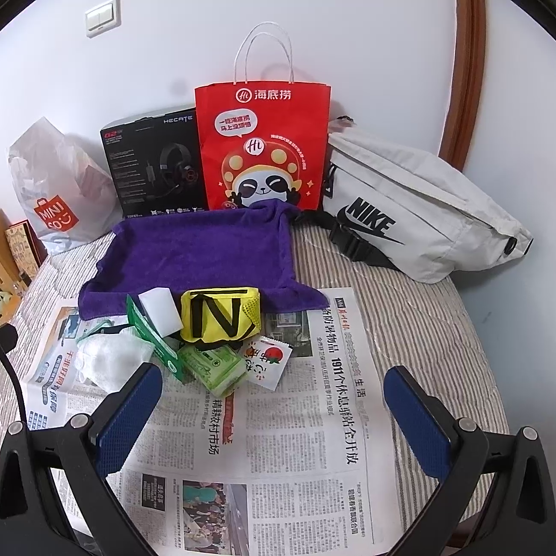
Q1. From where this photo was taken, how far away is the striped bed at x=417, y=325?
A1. 35.6cm

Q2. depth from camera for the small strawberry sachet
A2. 31.5cm

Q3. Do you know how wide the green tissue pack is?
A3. 6.6cm

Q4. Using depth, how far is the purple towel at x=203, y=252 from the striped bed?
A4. 38.0cm

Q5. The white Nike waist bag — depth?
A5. 34.9cm

